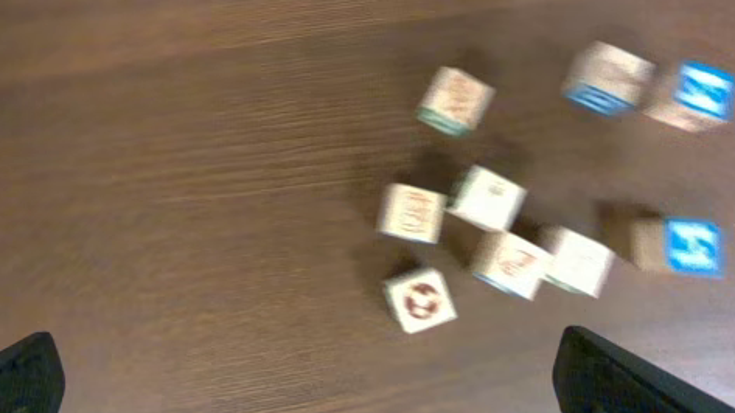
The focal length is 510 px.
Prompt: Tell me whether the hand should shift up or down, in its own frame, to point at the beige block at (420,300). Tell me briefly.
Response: Go down.

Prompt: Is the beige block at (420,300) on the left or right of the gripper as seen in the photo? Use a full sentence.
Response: For alignment with the beige block at (420,300), the direction of travel is right.

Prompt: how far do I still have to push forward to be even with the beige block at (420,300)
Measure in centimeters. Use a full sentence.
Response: In the pointing direction, the distance still to close between the jaws and the beige block at (420,300) is 16.5 centimetres.

